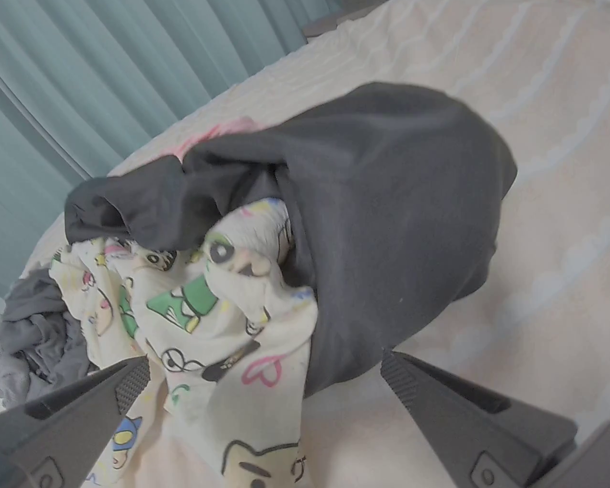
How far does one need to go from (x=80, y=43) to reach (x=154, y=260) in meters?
1.25

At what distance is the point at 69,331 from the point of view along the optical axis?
0.18 m

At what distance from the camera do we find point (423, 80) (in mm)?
273

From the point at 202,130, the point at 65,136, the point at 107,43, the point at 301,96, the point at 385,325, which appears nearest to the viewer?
the point at 385,325

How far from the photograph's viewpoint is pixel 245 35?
0.87 metres

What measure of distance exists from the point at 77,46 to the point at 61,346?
1237 millimetres

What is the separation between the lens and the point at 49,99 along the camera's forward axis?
0.64 metres

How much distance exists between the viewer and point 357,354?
0.11 metres

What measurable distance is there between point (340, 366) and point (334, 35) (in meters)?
0.81

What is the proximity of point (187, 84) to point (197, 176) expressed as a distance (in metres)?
1.14

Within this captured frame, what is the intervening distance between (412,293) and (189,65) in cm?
123.3

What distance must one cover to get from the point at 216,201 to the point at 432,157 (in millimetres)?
107

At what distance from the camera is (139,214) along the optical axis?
172mm

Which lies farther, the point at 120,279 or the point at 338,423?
the point at 120,279

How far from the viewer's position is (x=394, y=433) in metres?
0.11

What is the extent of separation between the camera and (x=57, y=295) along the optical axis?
7.60 inches

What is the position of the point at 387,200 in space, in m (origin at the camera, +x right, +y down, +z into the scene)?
(0.032, -0.016, 0.095)

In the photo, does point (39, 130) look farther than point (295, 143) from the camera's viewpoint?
Yes

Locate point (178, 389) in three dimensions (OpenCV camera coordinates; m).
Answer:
(-0.063, 0.078, 0.108)

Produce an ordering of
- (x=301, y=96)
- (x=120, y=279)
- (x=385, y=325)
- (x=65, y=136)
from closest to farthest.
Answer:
1. (x=385, y=325)
2. (x=120, y=279)
3. (x=301, y=96)
4. (x=65, y=136)

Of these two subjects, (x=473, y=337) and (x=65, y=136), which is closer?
(x=473, y=337)

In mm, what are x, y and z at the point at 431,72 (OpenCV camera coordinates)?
(177, -222, 277)

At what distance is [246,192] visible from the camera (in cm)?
13.1
